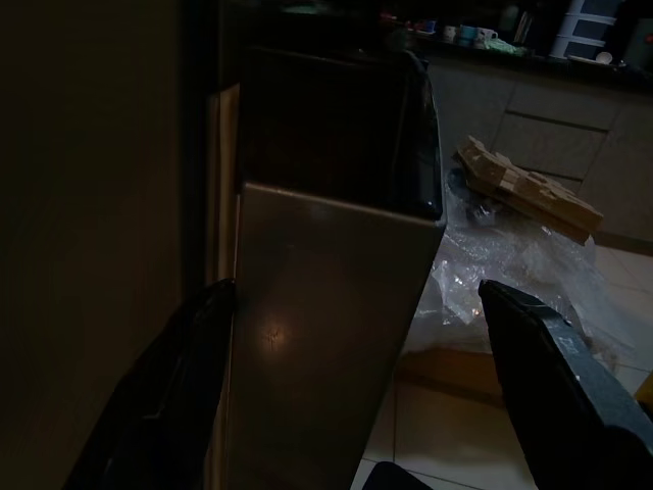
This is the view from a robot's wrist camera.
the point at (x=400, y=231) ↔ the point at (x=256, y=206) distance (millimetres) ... 33
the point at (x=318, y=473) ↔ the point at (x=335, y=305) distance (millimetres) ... 81
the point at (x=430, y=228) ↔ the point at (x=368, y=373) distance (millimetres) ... 50
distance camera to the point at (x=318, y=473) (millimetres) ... 149
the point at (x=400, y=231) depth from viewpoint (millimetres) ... 91
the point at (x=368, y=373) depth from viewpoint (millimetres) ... 118
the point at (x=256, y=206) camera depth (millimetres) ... 94
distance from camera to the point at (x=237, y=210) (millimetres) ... 101
